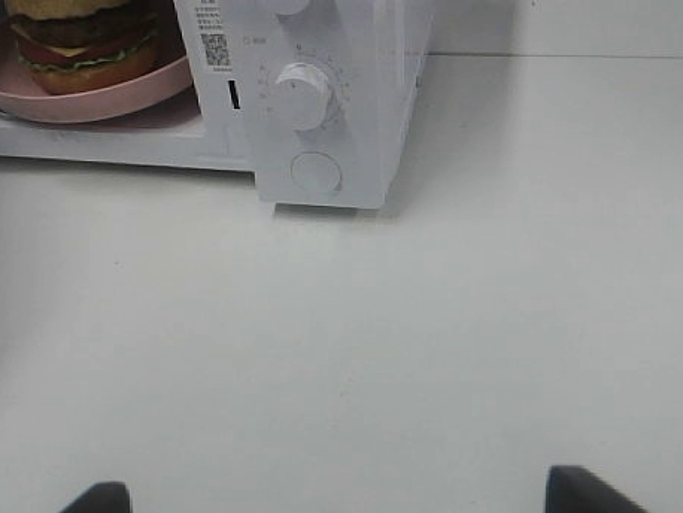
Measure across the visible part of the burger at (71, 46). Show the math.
Actual size ≈ 9.5 cm
Opposite edges: (18, 46), (157, 46)
Size in the image = 157 − 18 = 139 px
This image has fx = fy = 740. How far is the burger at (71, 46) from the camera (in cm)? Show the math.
Depth = focal length × actual size ÷ size in the image = 740 × 9.5 ÷ 139 = 50.6 cm
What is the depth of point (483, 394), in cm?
42.9
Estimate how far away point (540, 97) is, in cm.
61.2
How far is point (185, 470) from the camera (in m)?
0.413
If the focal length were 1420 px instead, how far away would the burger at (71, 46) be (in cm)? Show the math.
Depth = focal length × actual size ÷ size in the image = 1420 × 9.5 ÷ 139 = 97.1 cm
